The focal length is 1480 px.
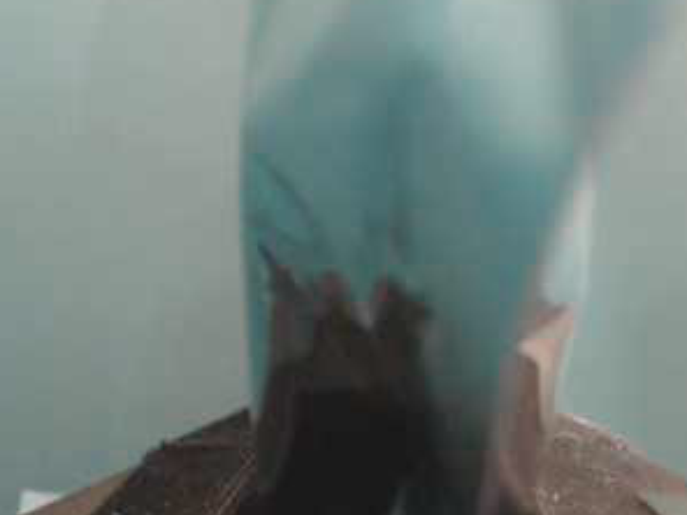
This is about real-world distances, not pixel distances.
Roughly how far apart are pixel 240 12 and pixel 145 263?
0.049 meters

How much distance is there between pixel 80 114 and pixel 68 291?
3.1 cm

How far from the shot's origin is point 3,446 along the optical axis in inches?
8.35

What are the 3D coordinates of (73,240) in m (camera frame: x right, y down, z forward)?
(-0.041, -0.003, 0.229)

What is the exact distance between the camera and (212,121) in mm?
240

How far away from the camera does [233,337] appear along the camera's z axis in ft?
0.729

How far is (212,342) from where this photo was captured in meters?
0.222

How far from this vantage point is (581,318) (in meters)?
0.225

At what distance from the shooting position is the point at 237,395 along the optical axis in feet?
0.718

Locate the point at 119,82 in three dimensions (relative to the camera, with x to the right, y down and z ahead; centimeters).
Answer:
(-3.6, -2.8, 24.2)

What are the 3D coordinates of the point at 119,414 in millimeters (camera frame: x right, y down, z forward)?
(-32, 23, 215)

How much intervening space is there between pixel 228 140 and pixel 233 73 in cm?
1.3

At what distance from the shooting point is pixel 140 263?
0.746 ft

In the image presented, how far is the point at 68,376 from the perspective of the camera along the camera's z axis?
21.8 cm

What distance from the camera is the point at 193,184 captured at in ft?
0.769
